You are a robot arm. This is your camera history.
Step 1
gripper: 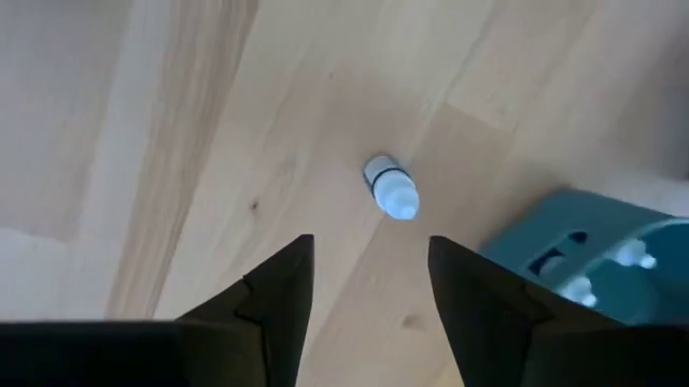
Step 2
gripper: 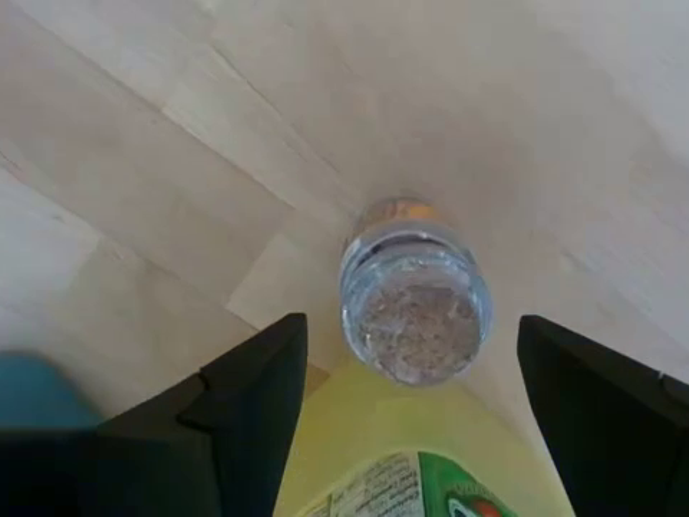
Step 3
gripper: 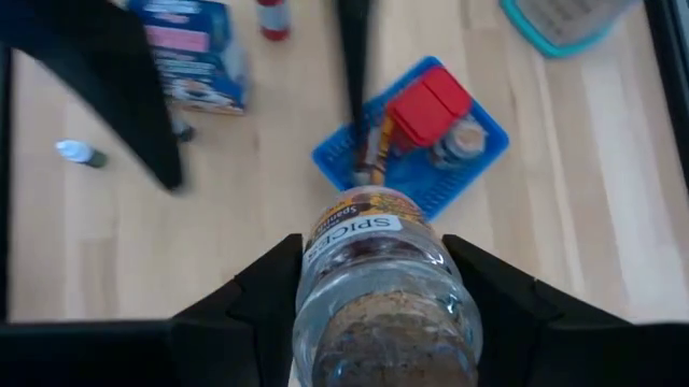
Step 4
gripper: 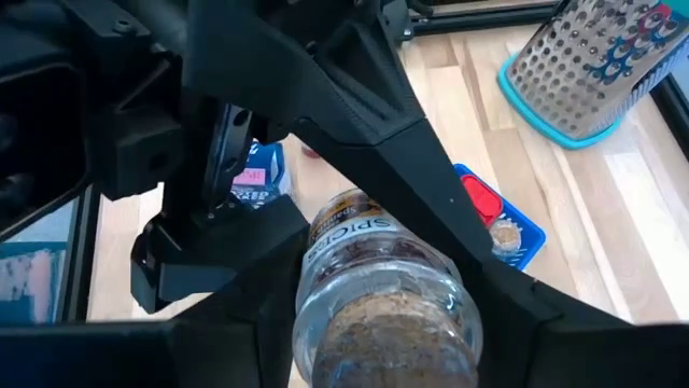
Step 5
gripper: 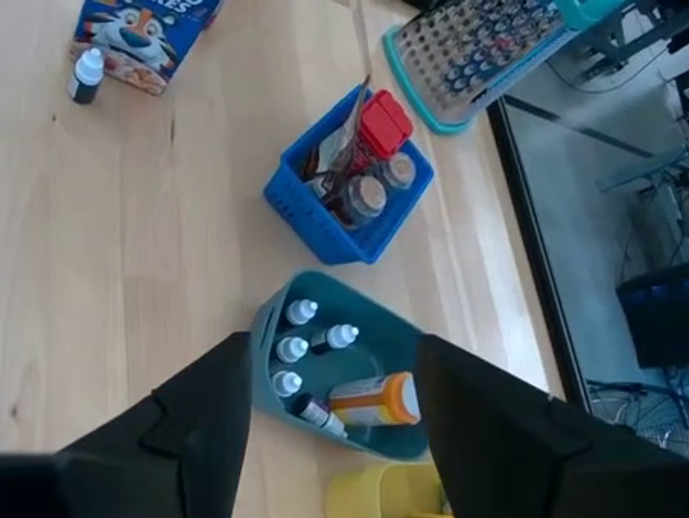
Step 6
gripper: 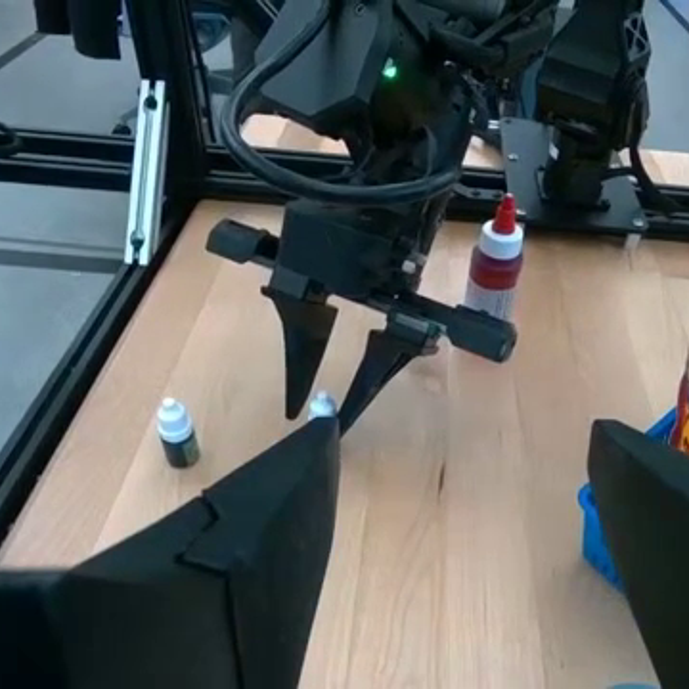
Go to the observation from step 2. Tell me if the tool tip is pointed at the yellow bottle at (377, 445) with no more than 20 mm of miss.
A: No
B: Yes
A
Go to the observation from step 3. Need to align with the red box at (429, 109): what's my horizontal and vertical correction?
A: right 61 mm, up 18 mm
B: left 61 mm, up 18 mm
A
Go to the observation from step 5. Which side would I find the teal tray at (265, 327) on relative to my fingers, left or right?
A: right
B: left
B
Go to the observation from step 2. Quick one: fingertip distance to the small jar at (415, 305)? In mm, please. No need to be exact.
7 mm
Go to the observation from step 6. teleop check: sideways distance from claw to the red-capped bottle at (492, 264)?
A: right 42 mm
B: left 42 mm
A
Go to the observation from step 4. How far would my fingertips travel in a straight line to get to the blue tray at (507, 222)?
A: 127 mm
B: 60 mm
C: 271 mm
C
